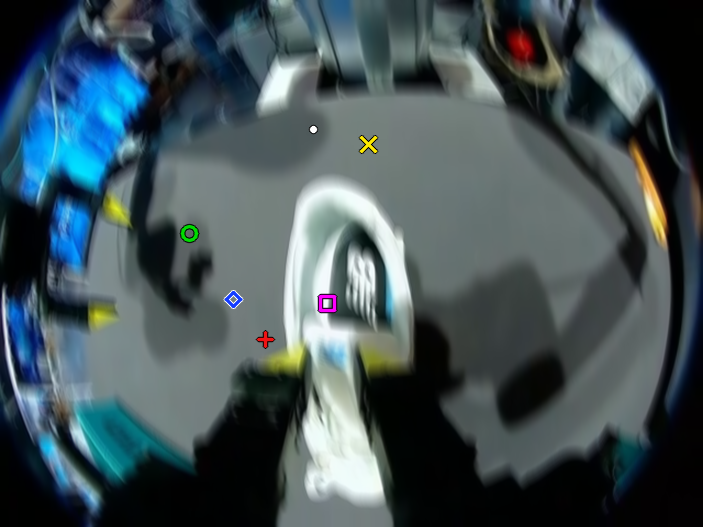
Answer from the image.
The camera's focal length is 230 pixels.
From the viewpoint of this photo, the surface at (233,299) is 25.5 cm away.
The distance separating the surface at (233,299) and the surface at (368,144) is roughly 25.0 cm.
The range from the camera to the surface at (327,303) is 15.9 cm.
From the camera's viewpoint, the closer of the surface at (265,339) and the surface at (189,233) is the surface at (265,339).
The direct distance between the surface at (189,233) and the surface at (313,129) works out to 23.5 cm.
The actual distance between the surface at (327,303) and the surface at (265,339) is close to 12.4 cm.
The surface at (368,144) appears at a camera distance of 26.0 cm.
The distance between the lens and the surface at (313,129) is 28.2 cm.
